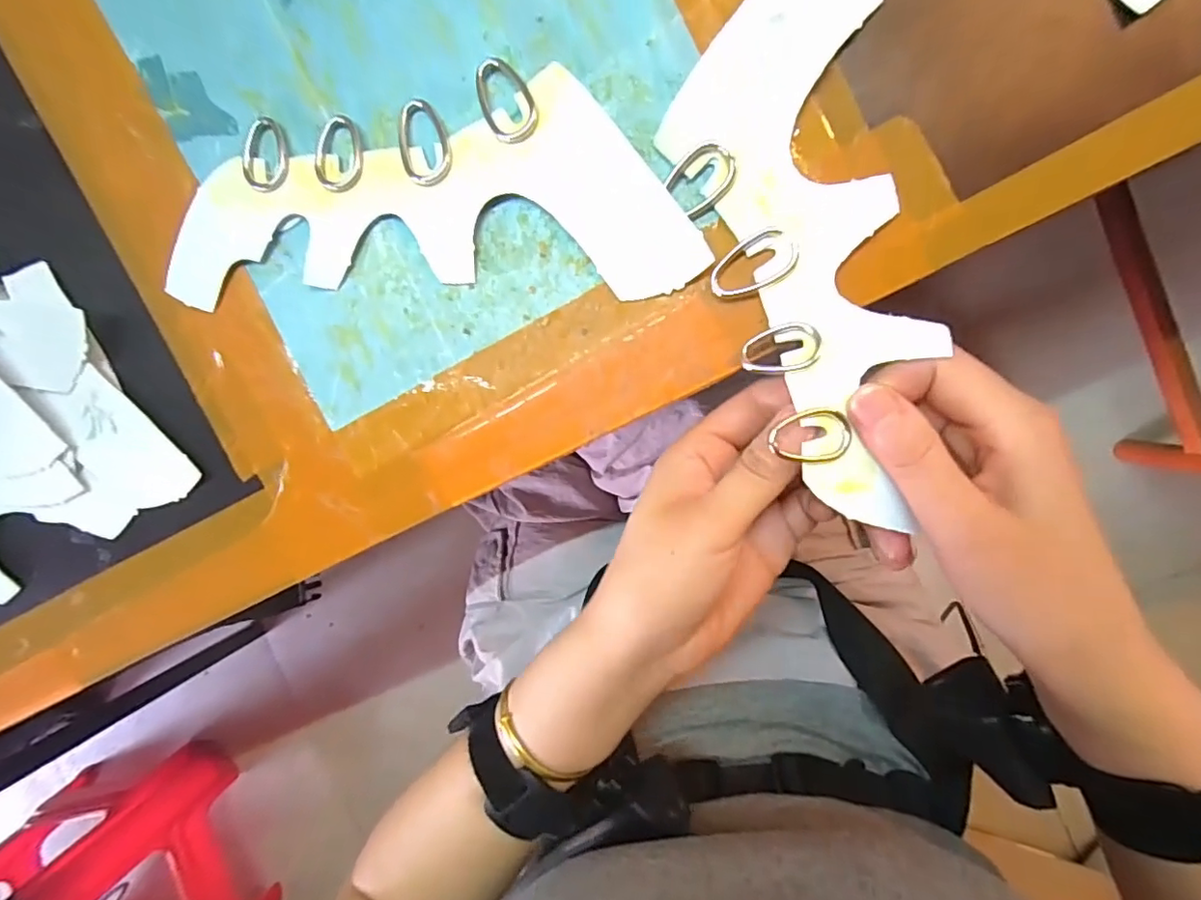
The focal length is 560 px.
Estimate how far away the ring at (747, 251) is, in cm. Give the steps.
Edges: (709, 284), (796, 245)
Real size ≈ 3.6 cm
Apparent size = √((796 − 709)² + (284 − 245)²) = 95 px
Depth = focal length × real size ÷ apparent size = 560 × 3.6 ÷ 95 = 21.2 cm
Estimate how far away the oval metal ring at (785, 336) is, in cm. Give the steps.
Edges: (740, 358), (821, 341)
Real size ≈ 3.1 cm
Apparent size = √((821 − 740)² + (358 − 341)²) = 83 px
Depth = focal length × real size ÷ apparent size = 560 × 3.1 ÷ 83 = 20.9 cm
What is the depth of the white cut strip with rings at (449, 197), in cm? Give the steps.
Edges: (169, 259), (708, 245)
Real size ≈ 21.7 cm
Apparent size = √((708 − 169)² + (259 − 245)²) = 539 px
Depth = focal length × real size ÷ apparent size = 560 × 21.7 ÷ 539 = 22.5 cm
